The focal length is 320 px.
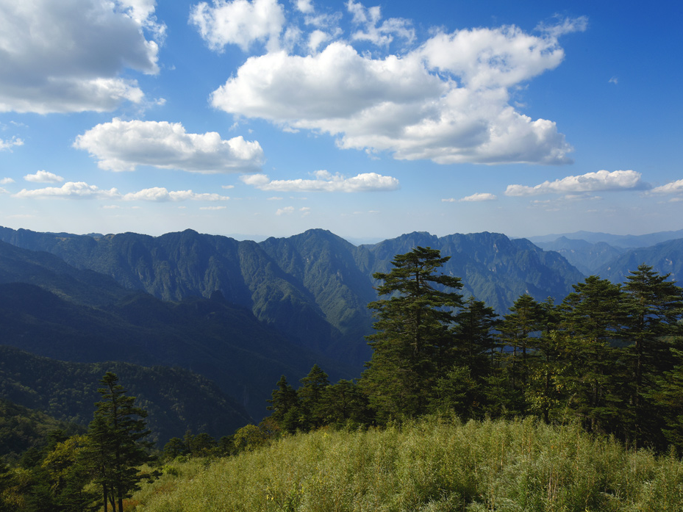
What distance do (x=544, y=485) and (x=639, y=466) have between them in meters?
3.82

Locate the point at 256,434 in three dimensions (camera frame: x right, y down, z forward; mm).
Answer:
(-12331, 26112, 46958)

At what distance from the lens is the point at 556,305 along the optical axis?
35344 mm

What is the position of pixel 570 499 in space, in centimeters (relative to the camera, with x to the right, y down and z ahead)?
(484, 518, 673)

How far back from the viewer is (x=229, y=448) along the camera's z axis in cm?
5920

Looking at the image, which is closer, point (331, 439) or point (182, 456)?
point (331, 439)

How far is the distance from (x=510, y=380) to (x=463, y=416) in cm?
575

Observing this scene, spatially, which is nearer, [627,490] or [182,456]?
[627,490]

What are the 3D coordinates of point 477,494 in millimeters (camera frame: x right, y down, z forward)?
(3260, 5721, 7651)

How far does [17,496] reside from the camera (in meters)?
33.3

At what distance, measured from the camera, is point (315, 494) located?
7864 mm

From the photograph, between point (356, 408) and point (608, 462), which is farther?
point (356, 408)

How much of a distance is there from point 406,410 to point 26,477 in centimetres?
4571

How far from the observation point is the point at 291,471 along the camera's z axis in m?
10.4

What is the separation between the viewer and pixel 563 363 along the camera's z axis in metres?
25.8

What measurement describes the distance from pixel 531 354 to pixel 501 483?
958 inches

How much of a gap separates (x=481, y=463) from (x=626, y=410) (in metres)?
20.9

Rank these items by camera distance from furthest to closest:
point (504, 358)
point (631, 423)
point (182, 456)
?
point (182, 456) → point (504, 358) → point (631, 423)

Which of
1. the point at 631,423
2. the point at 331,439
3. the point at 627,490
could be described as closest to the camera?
the point at 627,490

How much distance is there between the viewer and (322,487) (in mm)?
7987

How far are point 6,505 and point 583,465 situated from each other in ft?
141

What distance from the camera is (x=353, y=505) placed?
707cm

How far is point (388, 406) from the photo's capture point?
25036mm
